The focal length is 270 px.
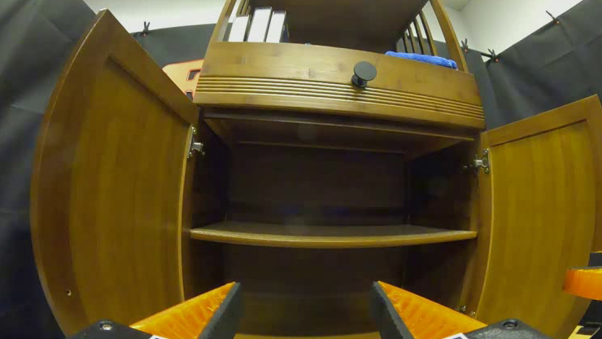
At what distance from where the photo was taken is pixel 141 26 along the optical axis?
101.0 cm

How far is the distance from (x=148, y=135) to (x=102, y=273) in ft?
0.571

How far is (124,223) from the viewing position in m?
0.210

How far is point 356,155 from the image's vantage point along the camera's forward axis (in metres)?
0.704

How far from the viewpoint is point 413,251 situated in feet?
2.216

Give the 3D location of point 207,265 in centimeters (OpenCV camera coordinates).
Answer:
(-18.3, 21.3, 45.5)

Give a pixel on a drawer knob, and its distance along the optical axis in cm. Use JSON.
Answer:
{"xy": [362, 73], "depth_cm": 37.6}

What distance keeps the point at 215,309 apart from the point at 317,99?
1.190 ft

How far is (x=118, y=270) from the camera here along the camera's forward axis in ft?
0.608

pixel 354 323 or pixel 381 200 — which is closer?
pixel 354 323

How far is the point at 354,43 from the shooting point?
86.9cm

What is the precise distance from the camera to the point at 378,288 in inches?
5.17

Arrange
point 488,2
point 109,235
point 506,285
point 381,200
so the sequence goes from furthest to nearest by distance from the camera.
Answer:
point 488,2 > point 381,200 > point 506,285 > point 109,235

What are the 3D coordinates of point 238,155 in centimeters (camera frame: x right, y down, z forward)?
(-16.8, -4.3, 68.7)

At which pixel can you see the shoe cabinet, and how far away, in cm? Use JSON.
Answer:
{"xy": [336, 98], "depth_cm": 40.2}

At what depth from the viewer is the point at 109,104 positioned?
177mm

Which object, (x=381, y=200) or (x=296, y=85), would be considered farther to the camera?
(x=381, y=200)

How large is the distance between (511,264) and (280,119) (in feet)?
1.530

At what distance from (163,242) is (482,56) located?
60.59 inches
